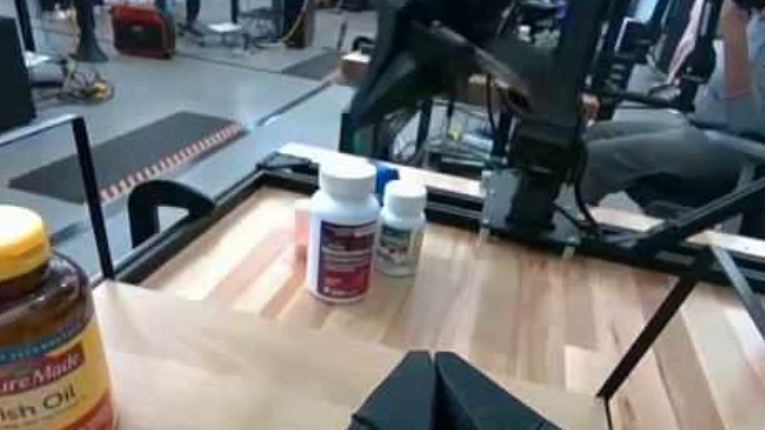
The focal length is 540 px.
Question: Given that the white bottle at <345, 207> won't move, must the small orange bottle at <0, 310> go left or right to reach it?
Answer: right

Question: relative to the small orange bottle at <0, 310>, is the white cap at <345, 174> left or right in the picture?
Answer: right

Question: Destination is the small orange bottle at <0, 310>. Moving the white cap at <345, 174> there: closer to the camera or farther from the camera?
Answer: closer

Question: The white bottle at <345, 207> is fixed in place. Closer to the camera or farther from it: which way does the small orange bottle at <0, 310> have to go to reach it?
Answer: farther

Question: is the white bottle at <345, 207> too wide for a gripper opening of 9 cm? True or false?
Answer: false

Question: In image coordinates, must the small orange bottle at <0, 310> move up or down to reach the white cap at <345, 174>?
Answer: up

